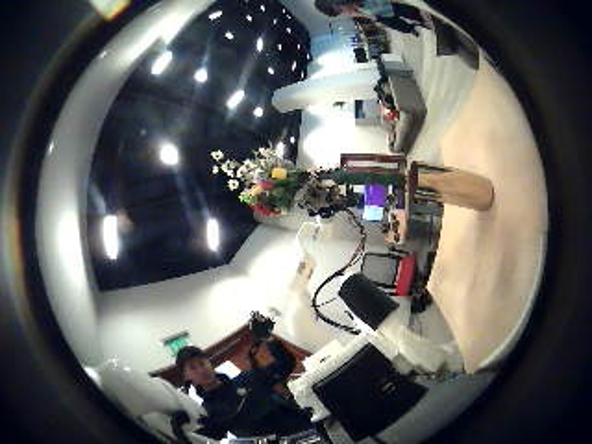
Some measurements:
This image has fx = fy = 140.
Input: Give me the depth of the point at (182,267). [metres]
Output: Approximately 2.4 meters
Input: Give me the depth of the point at (295,226). [metres]
Output: Approximately 3.0 meters
Input: Give me the depth of the point at (354,156). [metres]
Output: Approximately 3.5 meters
Input: Give me the depth of the point at (213,106). [metres]
Output: Approximately 2.2 meters
Input: Give me the depth of the point at (293,219). [metres]
Output: Approximately 3.1 meters
Input: Give me the depth of the point at (287,165). [metres]
Output: Approximately 0.5 meters
Input: Report the point-to-point distance between the point at (354,156) and the point at (293,219). [metres]
Output: Approximately 2.5 meters
Input: Compute the depth of the point at (202,211) in camera coordinates. [metres]
Output: Approximately 2.6 meters
